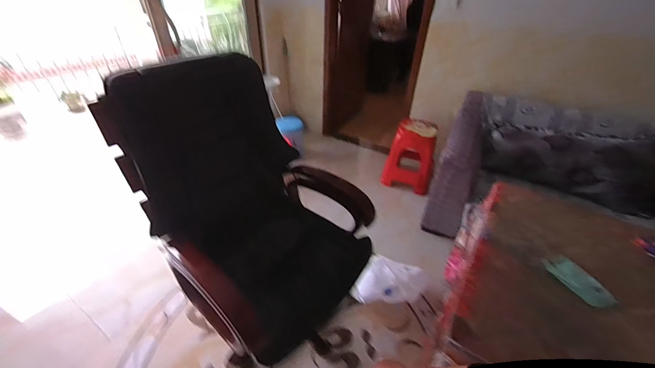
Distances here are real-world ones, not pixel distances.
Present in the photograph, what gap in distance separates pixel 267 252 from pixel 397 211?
3.546ft

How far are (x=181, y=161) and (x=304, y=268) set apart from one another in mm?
777

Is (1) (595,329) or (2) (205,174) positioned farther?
(2) (205,174)

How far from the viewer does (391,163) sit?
2352mm

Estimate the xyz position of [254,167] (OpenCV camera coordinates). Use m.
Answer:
(-0.345, -0.079, 1.306)

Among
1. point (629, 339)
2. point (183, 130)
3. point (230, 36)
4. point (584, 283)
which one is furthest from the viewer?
point (230, 36)

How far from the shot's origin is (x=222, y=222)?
1.240 meters

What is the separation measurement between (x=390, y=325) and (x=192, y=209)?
3.615 ft

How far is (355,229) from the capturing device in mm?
1232

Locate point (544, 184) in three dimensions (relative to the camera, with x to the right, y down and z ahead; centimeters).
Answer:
(139.7, 0.2, 177.6)

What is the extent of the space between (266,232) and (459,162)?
1133 millimetres

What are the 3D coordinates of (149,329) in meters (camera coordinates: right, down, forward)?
(-0.845, 0.693, 1.315)

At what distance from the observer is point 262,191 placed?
134.6 cm

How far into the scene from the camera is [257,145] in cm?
129.0

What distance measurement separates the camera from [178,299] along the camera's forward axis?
1.455m

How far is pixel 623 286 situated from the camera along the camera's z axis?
3.096ft

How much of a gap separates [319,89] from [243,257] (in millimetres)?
2036

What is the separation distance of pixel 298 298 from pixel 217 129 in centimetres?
87.8

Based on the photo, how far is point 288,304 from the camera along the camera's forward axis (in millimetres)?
1330

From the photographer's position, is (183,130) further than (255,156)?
No

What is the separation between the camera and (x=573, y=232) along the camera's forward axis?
3.598 ft

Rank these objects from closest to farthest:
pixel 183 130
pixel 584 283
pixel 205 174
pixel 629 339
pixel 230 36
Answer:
pixel 629 339 < pixel 584 283 < pixel 183 130 < pixel 205 174 < pixel 230 36

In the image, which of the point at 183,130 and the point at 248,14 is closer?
the point at 183,130
